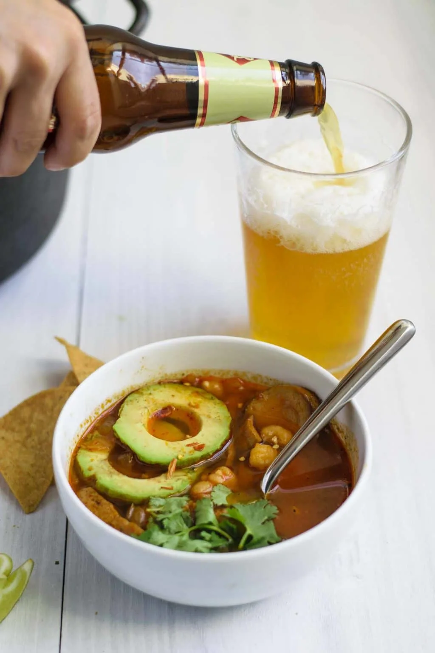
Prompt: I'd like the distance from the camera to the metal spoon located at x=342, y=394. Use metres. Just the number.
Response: 0.559

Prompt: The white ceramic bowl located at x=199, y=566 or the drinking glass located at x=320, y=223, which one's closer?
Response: white ceramic bowl

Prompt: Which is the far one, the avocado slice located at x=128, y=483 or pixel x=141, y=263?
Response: pixel x=141, y=263

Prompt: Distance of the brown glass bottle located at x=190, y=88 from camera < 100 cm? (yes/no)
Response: Yes

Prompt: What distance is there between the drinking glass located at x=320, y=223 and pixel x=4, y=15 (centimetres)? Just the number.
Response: 20.0

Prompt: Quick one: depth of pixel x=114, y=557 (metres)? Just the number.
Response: 0.510

